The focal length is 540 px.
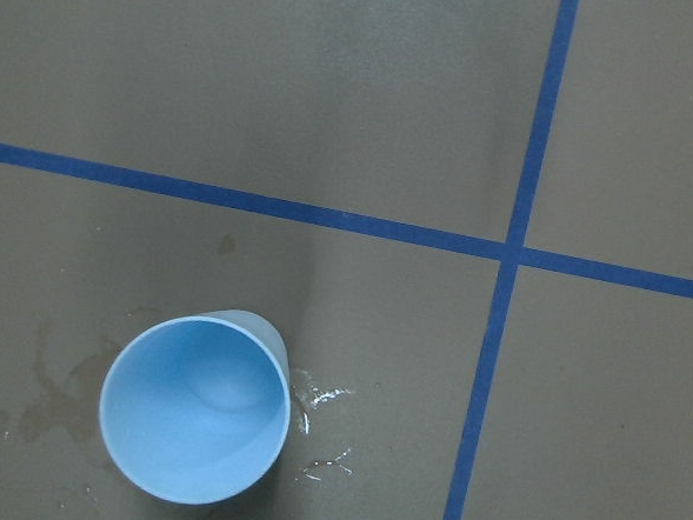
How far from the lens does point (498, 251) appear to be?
0.977 ft

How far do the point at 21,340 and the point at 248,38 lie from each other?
20.7 centimetres

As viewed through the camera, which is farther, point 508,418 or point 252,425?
point 508,418

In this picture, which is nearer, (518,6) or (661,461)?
(518,6)

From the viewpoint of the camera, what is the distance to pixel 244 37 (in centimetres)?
28.8

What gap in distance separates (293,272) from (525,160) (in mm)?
140

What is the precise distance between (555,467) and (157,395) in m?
0.221

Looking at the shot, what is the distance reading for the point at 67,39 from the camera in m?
0.288

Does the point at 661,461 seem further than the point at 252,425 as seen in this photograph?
Yes

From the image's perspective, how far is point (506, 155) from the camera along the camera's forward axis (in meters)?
0.293

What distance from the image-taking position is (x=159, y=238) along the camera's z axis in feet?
0.974

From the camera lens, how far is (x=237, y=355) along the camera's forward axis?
299 mm

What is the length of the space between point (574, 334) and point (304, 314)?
151 millimetres

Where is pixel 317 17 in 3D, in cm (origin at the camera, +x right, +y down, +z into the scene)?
(-1.6, -13.0, 28.7)

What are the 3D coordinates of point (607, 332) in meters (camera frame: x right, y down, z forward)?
(0.145, 0.040, 0.302)

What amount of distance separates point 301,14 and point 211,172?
0.097m

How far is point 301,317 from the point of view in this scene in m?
0.301

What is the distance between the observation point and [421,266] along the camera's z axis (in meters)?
0.298

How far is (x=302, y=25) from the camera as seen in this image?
287 millimetres

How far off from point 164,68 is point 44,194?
9.4cm

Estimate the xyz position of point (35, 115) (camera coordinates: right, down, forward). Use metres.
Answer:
(-0.167, -0.077, 0.291)
